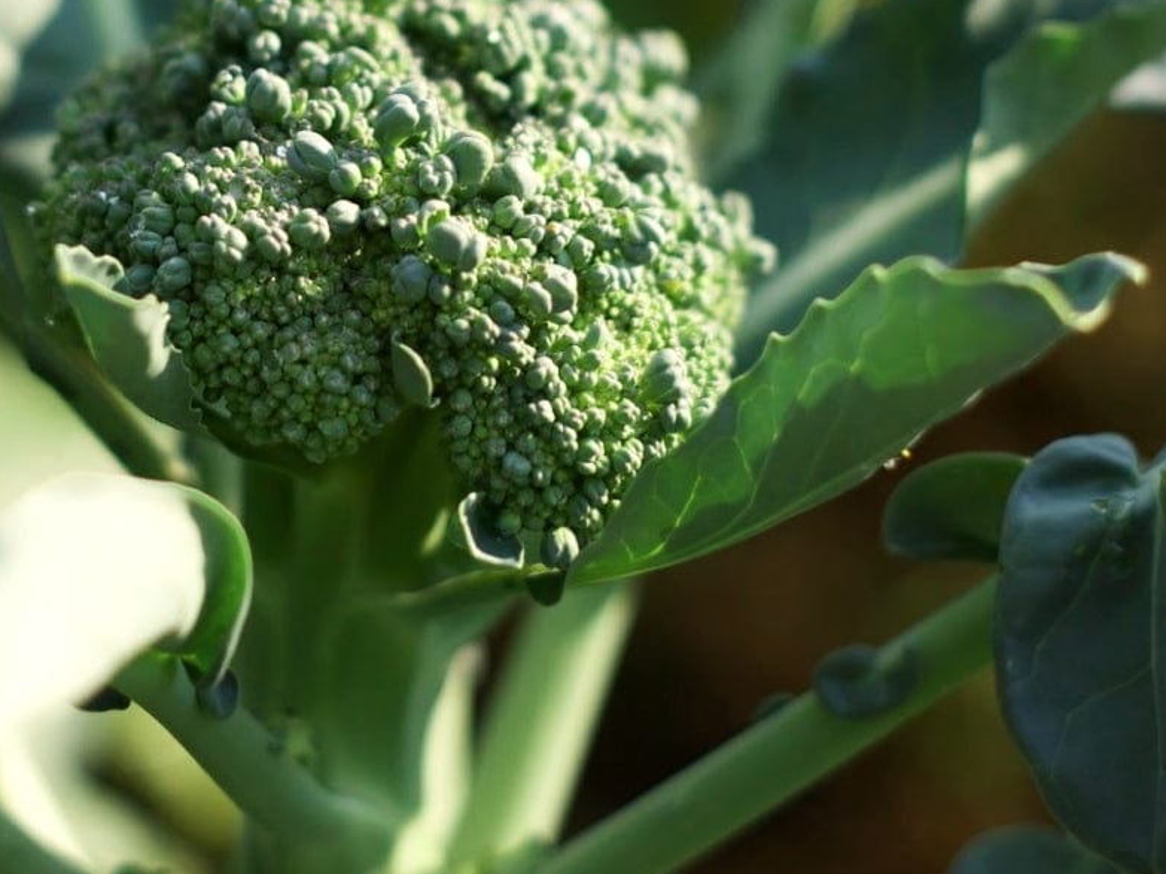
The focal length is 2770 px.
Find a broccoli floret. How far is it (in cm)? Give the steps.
Location: (413, 216)
Edges: (115, 64), (724, 375)
Size in pixels = sqrt((724 - 115)^2 + (375 - 64)^2) = 684 px
Actual size ≈ 8.9 cm
Depth = focal length * actual size / size in pixels = 2770 * 8.9 / 684 = 36.0 cm
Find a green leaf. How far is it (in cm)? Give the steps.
Location: (846, 401)
Edges: (572, 575), (1111, 255)
Size in pixels = sqrt((1111 - 572)^2 + (575 - 255)^2) = 627 px
Actual size ≈ 7.4 cm
Depth = focal length * actual size / size in pixels = 2770 * 7.4 / 627 = 32.7 cm
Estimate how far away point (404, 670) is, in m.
0.395
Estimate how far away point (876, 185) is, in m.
0.440
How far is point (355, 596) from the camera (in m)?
0.387
